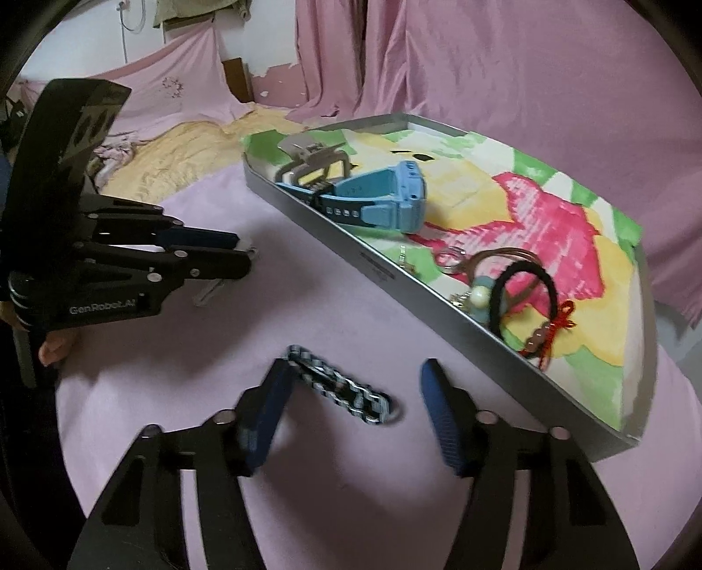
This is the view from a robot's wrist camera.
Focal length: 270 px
Seen from the camera, the spot at (173, 235) lies at a depth of 0.138m.
The estimated depth of the spot at (454, 328) from the camera is 0.116m.
From the lens, the spot at (151, 261) is about 0.103m away.
Comparing the spot at (413, 500) with the spot at (473, 244), the object at greater depth is the spot at (473, 244).
Relative to the camera, the spot at (521, 497) sits at a depth of 0.080m.
The estimated depth of the spot at (336, 309) from the camera is 0.147m.
Straight-line distance, the spot at (473, 244) to the spot at (151, 261): 0.199m.
The spot at (336, 309) lies at a distance from the spot at (521, 497) of about 0.140m.
